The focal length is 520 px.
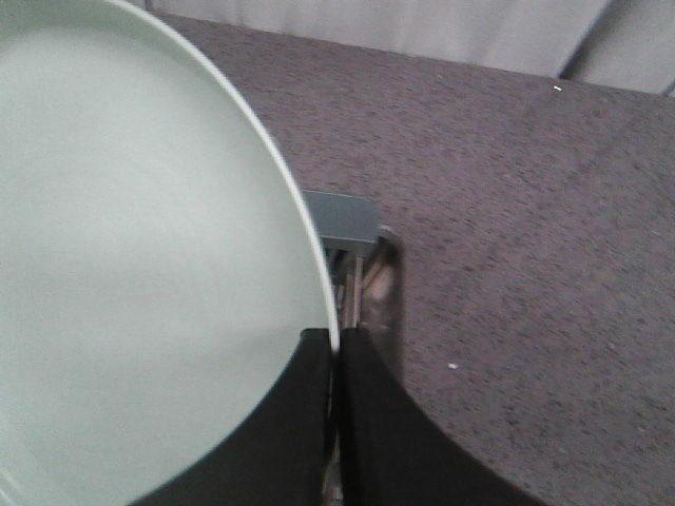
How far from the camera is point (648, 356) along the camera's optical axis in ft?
1.189

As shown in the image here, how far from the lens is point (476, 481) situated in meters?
0.064

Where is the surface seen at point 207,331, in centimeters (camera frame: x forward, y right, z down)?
(15.5, -3.9, 2.8)

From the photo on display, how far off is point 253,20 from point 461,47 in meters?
0.179

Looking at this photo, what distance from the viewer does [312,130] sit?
0.405 metres

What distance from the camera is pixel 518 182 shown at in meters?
0.414

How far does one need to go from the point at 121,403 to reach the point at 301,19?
1.185 ft

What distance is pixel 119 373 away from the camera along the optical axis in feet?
0.546

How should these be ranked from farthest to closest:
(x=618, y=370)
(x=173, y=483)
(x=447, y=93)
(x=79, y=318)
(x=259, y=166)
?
(x=447, y=93) → (x=618, y=370) → (x=79, y=318) → (x=259, y=166) → (x=173, y=483)

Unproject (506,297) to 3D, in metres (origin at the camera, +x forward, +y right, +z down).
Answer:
(0.367, 0.117, 0.042)

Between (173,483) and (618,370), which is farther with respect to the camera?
(618,370)

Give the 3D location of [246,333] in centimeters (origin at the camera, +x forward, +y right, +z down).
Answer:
(15.1, -2.7, 2.8)

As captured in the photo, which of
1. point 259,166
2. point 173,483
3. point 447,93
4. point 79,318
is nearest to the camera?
point 173,483

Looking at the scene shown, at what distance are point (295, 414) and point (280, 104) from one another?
358 millimetres

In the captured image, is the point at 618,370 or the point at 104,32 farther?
the point at 618,370

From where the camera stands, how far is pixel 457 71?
46.0 cm

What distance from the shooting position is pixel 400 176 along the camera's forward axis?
0.399 m

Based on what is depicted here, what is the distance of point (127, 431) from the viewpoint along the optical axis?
166mm

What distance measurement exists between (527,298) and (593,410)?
0.264 ft

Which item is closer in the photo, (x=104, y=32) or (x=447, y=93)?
(x=104, y=32)

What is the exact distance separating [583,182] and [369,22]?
8.59 inches

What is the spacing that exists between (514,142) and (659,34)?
143 mm

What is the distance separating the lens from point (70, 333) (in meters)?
0.171
